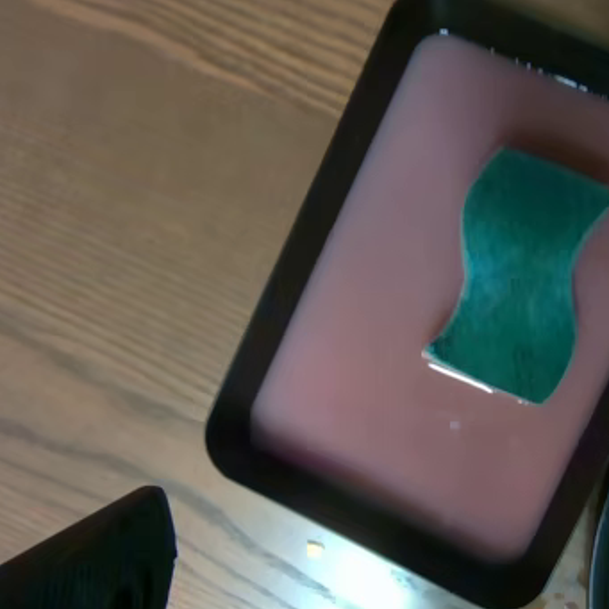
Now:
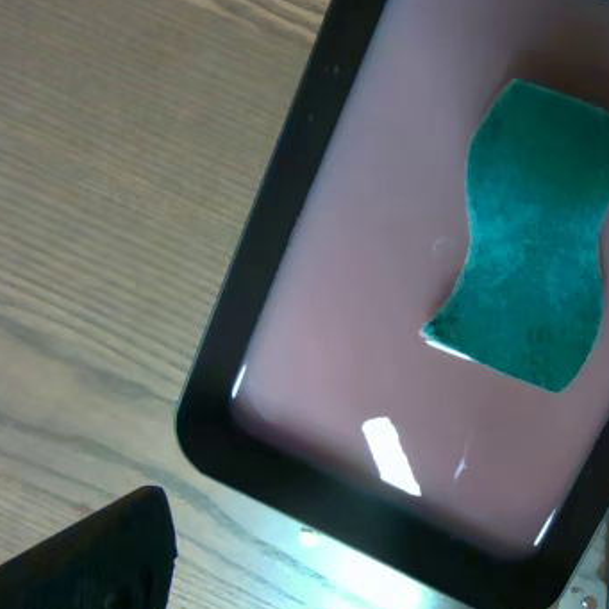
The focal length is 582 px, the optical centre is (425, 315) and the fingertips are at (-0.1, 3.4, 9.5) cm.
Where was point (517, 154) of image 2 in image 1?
[503, 206]
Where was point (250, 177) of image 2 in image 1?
[279, 226]
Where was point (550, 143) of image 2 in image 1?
[531, 197]
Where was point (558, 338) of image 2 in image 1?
[538, 357]
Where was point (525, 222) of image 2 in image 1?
[511, 261]
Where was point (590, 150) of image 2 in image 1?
[562, 204]
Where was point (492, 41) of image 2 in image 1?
[483, 117]
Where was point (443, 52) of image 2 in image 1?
[444, 126]
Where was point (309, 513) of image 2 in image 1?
[320, 516]
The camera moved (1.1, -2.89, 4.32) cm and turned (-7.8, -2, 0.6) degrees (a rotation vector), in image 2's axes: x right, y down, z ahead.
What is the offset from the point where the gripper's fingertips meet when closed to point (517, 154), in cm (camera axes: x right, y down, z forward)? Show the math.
Match in image 1: (503, 206)
Lens distortion: small
With the camera's turn undone = (503, 206) rotated by (7.8, 2, -0.6) degrees = (525, 119)
Shift in y = 119 − 154 = -35 px
Pixels from centre = 119 − 315 = -196 px
Depth = (focal length × move down − pixels from centre × move ahead) ÷ shift = (582 × (-2.89) − (-196) × 4.32) ÷ (-35) = (-1681.98 − (-846.72)) ÷ (-35) = -835.26 ÷ (-35) = 23.9 cm
Right of the camera = (x − centre x) × depth ÷ focal length = (517 − 425) × 23.9 ÷ 582 = 3.8 cm
Down from the camera = (y − centre y) × depth ÷ focal length = (154 − 315) × 23.9 ÷ 582 = -6.6 cm
Offset = (right, down, depth) − fingertips = (3.8, -6.6, 23.9) − (-0.1, 3.4, 9.5) = (3.9, -10.0, 14.4) cm
Is that point where the fingertips would close? no
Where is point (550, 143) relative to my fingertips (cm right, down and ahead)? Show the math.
Match in image 1: (531, 197)
Lens distortion: small
With the camera's turn undone = (531, 197) rotated by (7.8, 2, -0.6) degrees = (555, 109)
Shift in y = 109 − 143 = -34 px
Pixels from centre = 109 − 315 = -206 px
Depth = (focal length × move down − pixels from centre × move ahead) ÷ shift = (582 × (-2.89) − (-206) × 4.32) ÷ (-34) = (-1681.98 − (-889.92)) ÷ (-34) = -792.06 ÷ (-34) = 23.3 cm
Right of the camera = (x − centre x) × depth ÷ focal length = (550 − 425) × 23.3 ÷ 582 = 5.0 cm
Down from the camera = (y − centre y) × depth ÷ focal length = (143 − 315) × 23.3 ÷ 582 = -6.9 cm
Offset = (right, down, depth) − fingertips = (5.0, -6.9, 23.3) − (-0.1, 3.4, 9.5) = (5.1, -10.3, 13.8) cm
Is that point where the fingertips would close? no
